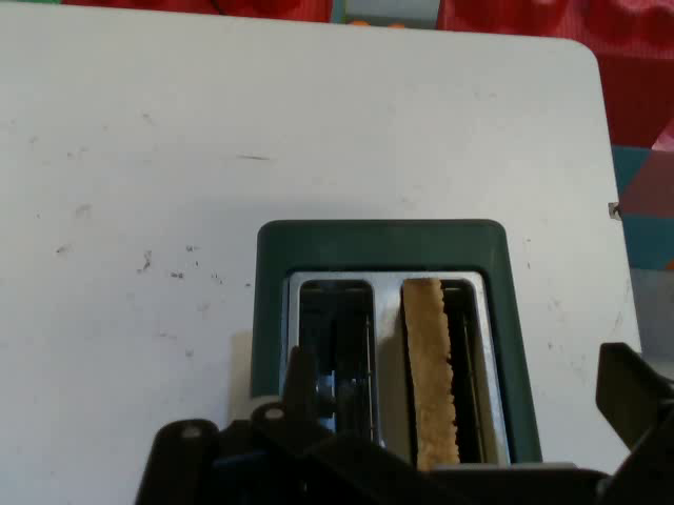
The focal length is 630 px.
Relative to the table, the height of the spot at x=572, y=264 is 0.0 inches.
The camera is 16.9 inches above the table.
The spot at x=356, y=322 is 4.6 inches above the table.
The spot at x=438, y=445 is 8.1 inches above the table.
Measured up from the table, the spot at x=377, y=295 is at 6.3 inches.
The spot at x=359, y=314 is 4.9 inches above the table.
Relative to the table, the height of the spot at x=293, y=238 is 6.3 inches.
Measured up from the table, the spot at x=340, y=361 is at 3.3 inches.
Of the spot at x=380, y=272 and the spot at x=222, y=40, the spot at x=380, y=272 is higher.
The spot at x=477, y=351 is 6.1 inches above the table.
